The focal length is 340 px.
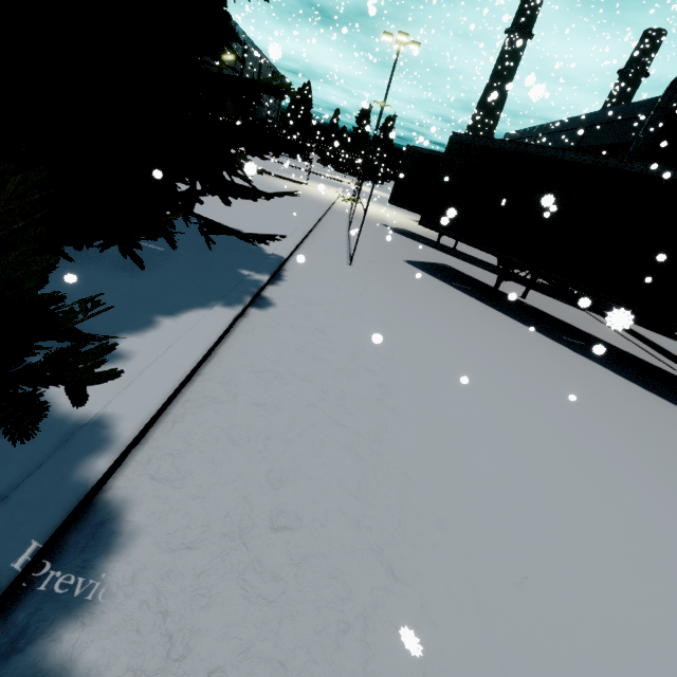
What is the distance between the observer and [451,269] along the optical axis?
13406 mm

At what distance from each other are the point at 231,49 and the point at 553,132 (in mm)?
38269

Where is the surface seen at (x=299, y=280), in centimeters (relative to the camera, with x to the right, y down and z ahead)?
(-82, -123, 720)

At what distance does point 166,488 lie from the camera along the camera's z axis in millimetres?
2496

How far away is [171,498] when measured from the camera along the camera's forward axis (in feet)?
8.00

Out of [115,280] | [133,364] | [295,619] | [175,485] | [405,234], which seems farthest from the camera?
[405,234]

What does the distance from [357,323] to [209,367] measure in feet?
9.54

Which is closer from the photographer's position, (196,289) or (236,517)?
(236,517)

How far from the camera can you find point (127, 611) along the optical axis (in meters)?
1.84

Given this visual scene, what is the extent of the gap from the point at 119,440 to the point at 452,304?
8332 millimetres

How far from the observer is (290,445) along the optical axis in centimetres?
318

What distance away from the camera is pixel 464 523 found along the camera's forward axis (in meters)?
3.08

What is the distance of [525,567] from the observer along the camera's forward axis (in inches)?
112

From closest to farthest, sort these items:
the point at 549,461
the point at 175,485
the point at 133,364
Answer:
the point at 175,485
the point at 133,364
the point at 549,461

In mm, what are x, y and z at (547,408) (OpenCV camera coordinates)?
(3349, 1128, 5426)

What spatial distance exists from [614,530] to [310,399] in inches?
136

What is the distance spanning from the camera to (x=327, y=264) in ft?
28.9

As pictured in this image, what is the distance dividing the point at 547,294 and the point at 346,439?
14128mm

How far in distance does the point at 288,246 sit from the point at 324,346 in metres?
4.48

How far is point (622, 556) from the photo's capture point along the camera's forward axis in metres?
3.24

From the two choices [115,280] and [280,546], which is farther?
[115,280]

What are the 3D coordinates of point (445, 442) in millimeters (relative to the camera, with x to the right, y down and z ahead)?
(1269, 1231, 4000)

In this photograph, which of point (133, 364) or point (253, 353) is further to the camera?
point (253, 353)
